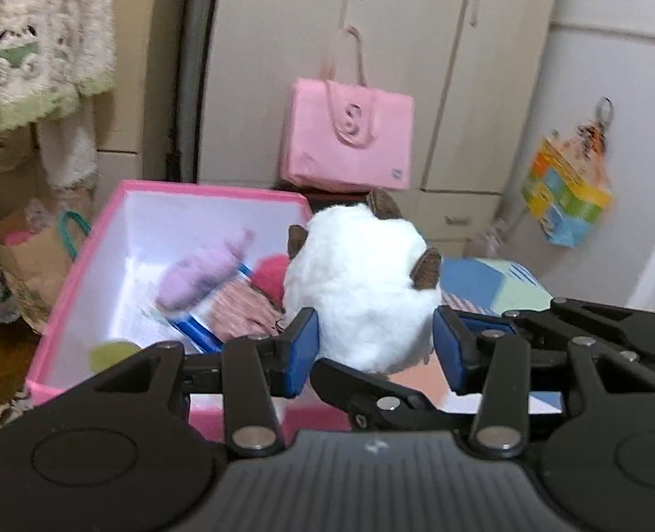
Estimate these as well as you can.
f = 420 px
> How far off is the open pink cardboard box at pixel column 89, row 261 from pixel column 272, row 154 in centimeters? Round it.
85 cm.
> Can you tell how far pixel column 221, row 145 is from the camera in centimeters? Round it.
104 cm.
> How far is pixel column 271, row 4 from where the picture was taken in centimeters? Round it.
87 cm.
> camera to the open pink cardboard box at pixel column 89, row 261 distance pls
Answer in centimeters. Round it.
30 cm.
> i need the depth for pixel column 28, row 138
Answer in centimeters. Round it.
95 cm.
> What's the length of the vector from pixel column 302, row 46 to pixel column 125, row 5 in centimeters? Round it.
51 cm.
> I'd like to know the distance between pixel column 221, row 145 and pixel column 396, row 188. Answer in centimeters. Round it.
48 cm.
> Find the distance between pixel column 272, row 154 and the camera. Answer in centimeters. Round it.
109 cm.
